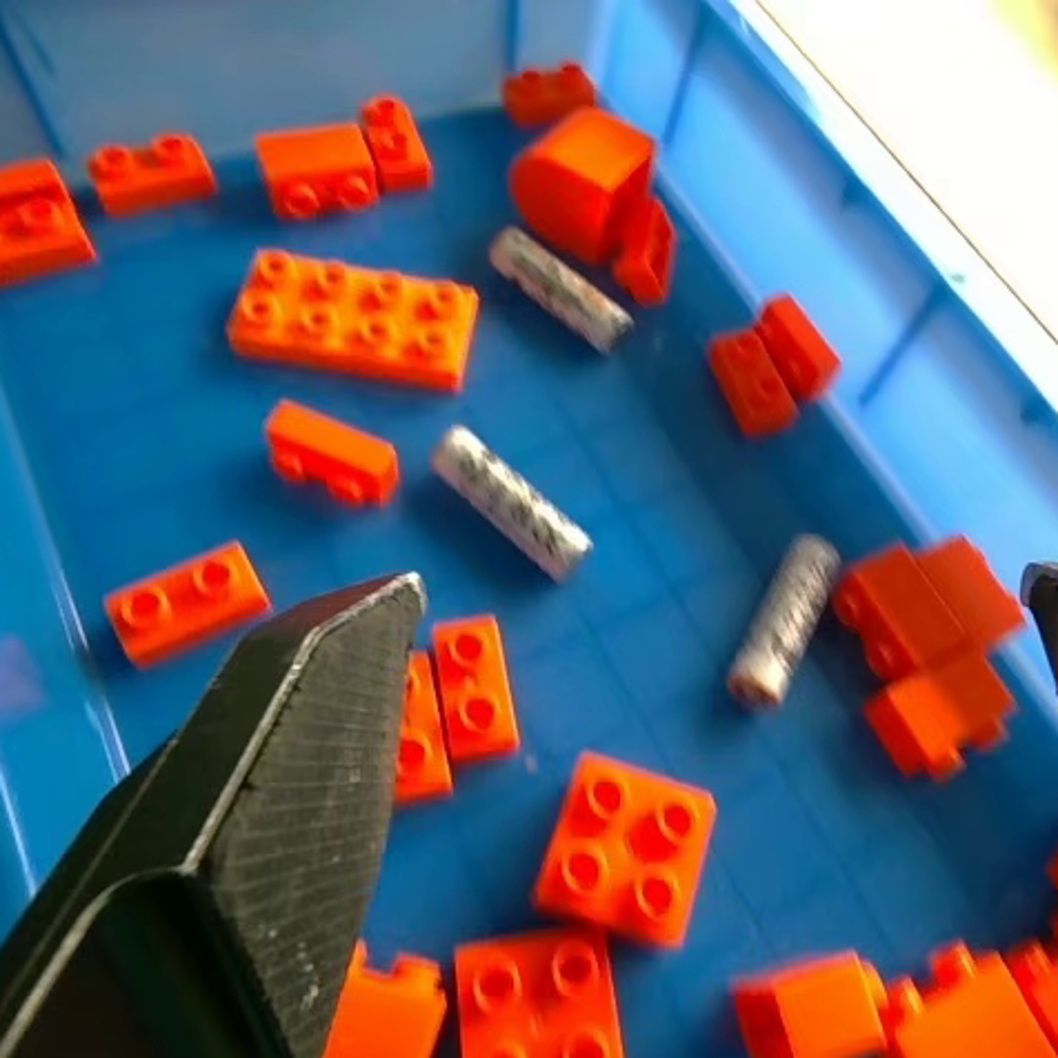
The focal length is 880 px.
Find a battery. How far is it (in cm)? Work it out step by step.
Location: (503, 498)
Endpoints: (441, 440), (576, 562)
Size in the image = sqrt((576 - 441)**2 + (562 - 440)**2) = 182 px
True size ~ 4.3 cm
Depth = focal length * true size / size in the image = 880 * 4.3 / 182 = 20.8 cm
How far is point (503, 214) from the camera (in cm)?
26.3
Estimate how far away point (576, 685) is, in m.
0.20
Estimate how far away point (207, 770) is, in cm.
6.1
